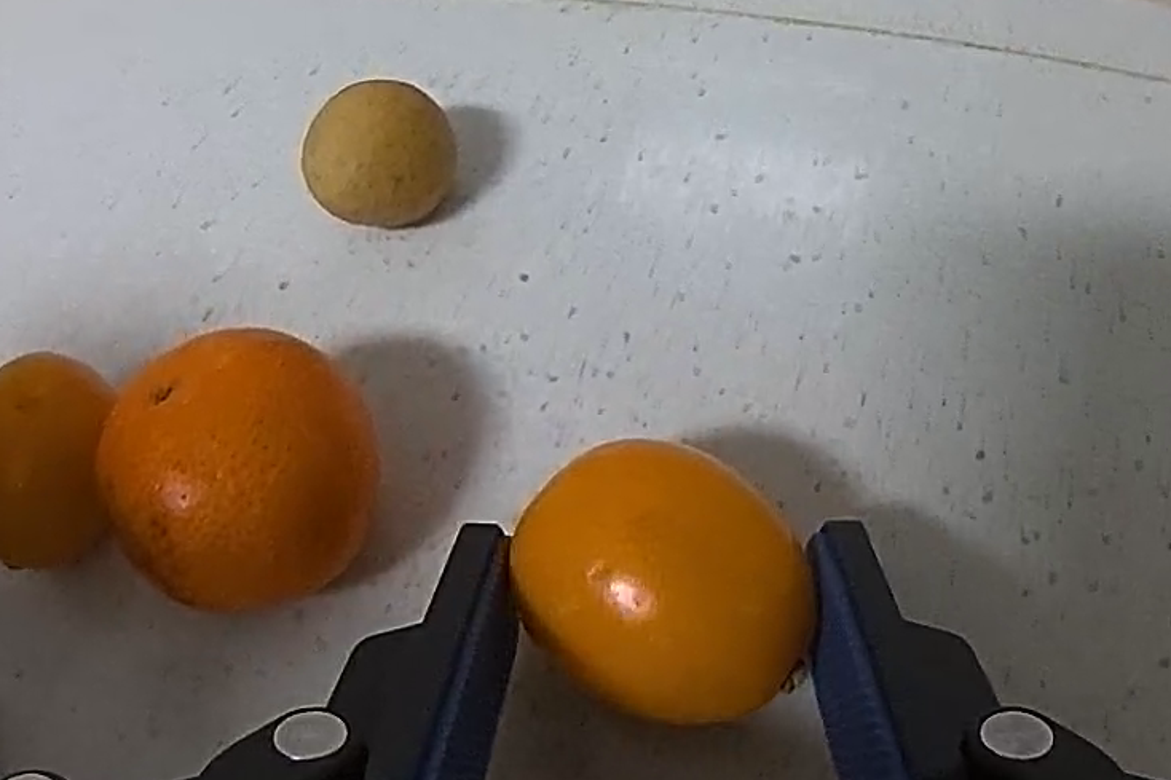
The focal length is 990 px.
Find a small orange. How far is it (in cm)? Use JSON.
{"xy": [662, 581], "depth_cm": 10.1}
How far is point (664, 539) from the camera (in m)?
0.103
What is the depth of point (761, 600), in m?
0.102
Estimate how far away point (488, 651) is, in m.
0.099
